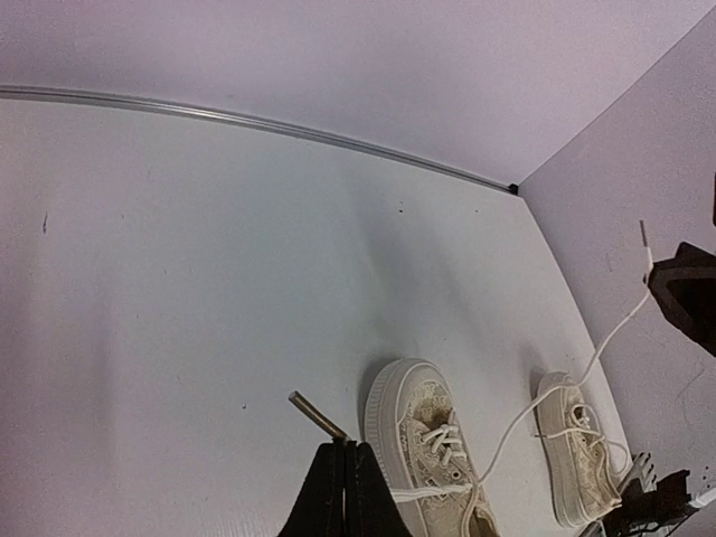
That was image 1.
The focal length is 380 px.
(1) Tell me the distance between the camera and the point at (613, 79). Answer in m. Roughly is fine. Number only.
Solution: 0.63
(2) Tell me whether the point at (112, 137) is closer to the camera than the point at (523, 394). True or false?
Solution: true
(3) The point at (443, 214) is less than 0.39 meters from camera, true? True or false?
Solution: false
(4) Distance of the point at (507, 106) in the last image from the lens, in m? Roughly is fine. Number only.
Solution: 0.67
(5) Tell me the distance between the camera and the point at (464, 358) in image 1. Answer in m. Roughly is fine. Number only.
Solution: 0.48
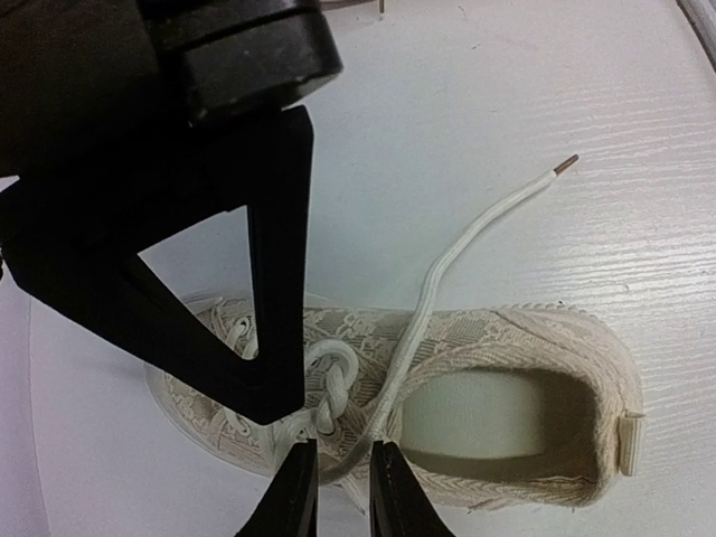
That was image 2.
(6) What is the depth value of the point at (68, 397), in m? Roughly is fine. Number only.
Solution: 0.31
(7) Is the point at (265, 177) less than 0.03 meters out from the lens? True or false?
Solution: false
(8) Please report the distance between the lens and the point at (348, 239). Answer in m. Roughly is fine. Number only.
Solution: 0.21
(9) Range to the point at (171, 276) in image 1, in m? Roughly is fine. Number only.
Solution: 0.34
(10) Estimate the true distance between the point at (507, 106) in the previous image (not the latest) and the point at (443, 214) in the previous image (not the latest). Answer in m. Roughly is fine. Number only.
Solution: 0.27
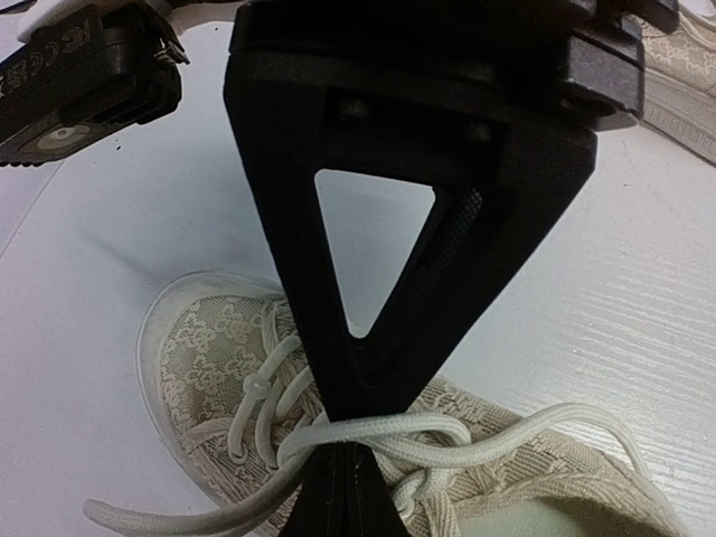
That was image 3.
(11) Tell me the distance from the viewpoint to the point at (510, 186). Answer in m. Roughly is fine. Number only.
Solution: 0.06
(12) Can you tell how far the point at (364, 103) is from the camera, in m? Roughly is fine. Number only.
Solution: 0.06
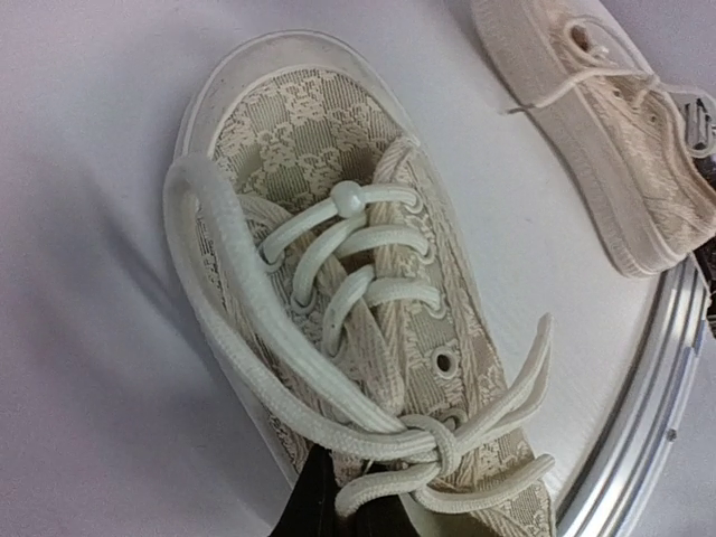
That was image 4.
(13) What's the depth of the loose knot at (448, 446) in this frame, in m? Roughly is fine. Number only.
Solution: 0.08
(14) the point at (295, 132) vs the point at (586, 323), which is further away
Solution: point at (586, 323)
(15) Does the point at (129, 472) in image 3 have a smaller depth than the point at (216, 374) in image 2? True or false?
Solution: false
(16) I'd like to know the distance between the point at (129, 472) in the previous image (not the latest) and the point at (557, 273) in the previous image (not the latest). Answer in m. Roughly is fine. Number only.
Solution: 0.26
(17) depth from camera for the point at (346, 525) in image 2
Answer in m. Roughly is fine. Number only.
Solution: 0.18
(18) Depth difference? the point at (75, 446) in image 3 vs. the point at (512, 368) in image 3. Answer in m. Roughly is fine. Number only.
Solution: 0.03
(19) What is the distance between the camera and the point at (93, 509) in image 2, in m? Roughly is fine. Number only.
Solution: 0.28
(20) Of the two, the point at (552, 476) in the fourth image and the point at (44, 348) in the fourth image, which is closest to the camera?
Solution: point at (44, 348) in the fourth image
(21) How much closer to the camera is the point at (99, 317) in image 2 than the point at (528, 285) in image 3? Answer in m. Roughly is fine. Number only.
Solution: 0.11
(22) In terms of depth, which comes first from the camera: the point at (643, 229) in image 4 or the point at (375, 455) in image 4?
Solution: point at (375, 455) in image 4
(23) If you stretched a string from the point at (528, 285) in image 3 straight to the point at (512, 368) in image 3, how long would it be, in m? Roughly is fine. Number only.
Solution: 0.04
